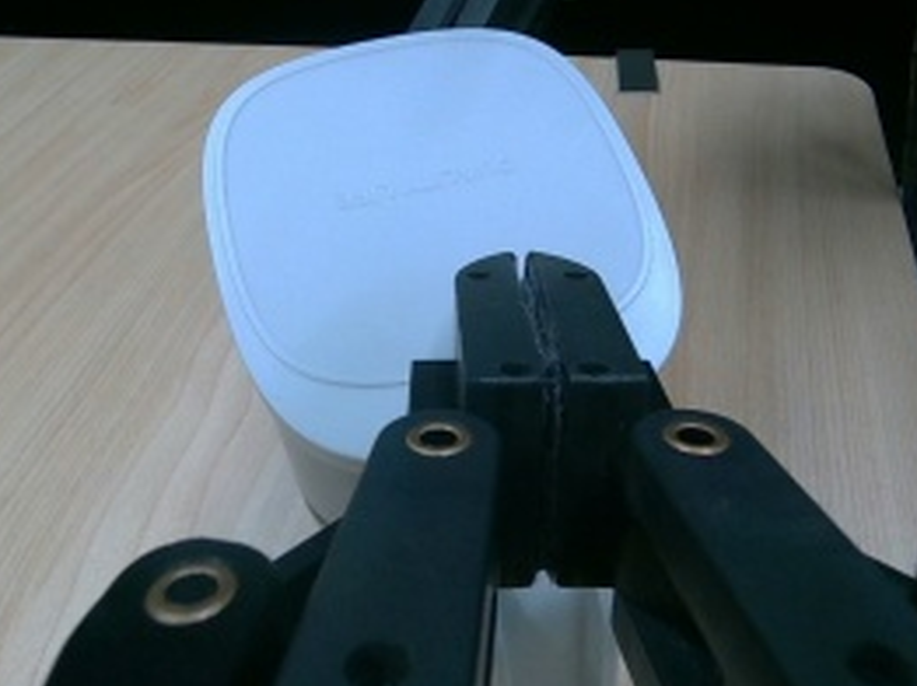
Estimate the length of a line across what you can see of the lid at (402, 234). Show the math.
Actual span ≈ 8.0 cm
Endpoints: (220, 293), (634, 161)
Span in the image = √((634 - 220)² + (293 - 161)²) = 435 px
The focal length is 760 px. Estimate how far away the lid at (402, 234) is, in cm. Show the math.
Depth = focal length × actual span / span in the image = 760 × 8.0 / 435 = 14.0 cm
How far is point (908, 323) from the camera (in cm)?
27.4
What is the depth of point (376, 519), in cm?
6.6
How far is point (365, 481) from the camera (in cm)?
7.1
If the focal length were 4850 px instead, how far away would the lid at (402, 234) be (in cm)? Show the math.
Depth = focal length × actual span / span in the image = 4850 × 8.0 / 435 = 89.2 cm
